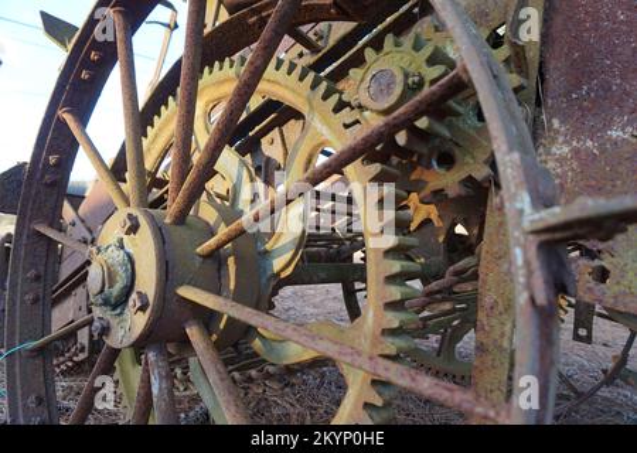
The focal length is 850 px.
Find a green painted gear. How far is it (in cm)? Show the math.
Location: (363, 173)
Edges: (238, 60), (388, 416)
Size in the image = sqrt((388 - 238)^2 + (416 - 60)^2) = 386 px
Actual size: about 48.0 cm
Distance = focal length * actual size / size in the image = 850 * 48.0 / 386 = 105.7 cm
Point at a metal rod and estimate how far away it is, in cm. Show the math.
Location: (350, 357)
Edges: (177, 289), (506, 419)
Size in the image = sqrt((506 - 177)^2 + (419 - 289)^2) = 354 px
Actual size: about 34.4 cm
Distance = focal length * actual size / size in the image = 850 * 34.4 / 354 = 82.6 cm
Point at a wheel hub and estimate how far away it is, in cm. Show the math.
Location: (147, 276)
Edges: (118, 347), (164, 213)
Size in the image = sqrt((164 - 118)^2 + (347 - 213)^2) = 142 px
Actual size: about 18.1 cm
Distance = focal length * actual size / size in the image = 850 * 18.1 / 142 = 108.3 cm
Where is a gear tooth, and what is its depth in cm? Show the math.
Location: (380, 173)
Edges: (363, 170), (399, 176)
Size in the image = sqrt((399 - 363)^2 + (176 - 170)^2) = 36 px
Actual size: about 4.4 cm
Distance = focal length * actual size / size in the image = 850 * 4.4 / 36 = 103.9 cm
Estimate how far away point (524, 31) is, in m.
1.026
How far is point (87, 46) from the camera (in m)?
1.321
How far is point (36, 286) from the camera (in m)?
1.396
